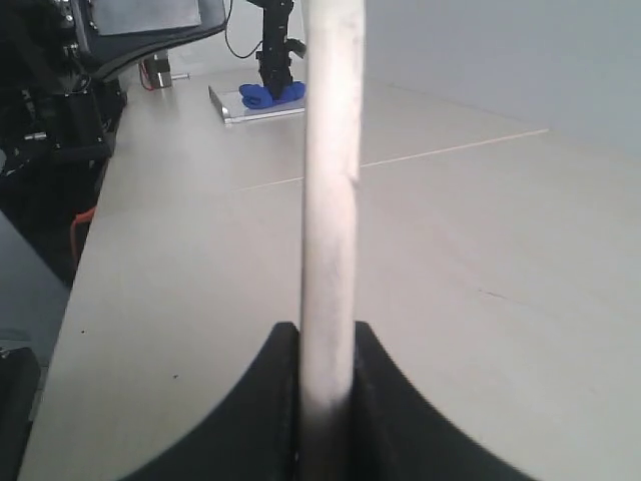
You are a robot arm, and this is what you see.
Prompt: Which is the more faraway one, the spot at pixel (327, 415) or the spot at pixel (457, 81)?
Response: The spot at pixel (457, 81).

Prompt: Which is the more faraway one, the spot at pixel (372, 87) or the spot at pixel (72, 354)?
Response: The spot at pixel (372, 87).

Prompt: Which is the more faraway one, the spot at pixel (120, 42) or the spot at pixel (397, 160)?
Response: The spot at pixel (397, 160).

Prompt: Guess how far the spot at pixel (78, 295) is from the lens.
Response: About 18.8 in.

